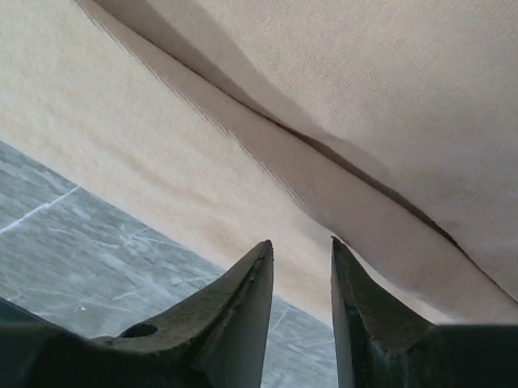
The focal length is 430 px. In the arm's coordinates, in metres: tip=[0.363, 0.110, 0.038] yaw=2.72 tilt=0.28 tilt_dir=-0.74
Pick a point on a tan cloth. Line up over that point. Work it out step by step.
Tan cloth: pixel (464, 75)
Where the gripper would land: (318, 205)
Error right in the picture ~ 0.041 m
Error up in the picture ~ 0.061 m
Picture right, in the arm's axes = (cos(yaw), sin(yaw)) = (cos(2.72), sin(2.72)) = (-0.912, 0.409)
Picture up, in the arm's axes = (-sin(yaw), cos(yaw)) = (-0.409, -0.912)
Move = error right * picture right + error up * picture up = 0.041 * (-0.912, 0.409) + 0.061 * (-0.409, -0.912) = (-0.062, -0.039) m
New position = tip + move = (0.363, 0.110) + (-0.062, -0.039) = (0.301, 0.071) m
Length of the move = sqrt((-0.062)**2 + (-0.039)**2) = 0.073 m
Lined up to begin with (within 0.02 m)? 0.073 >= 0.02, so no
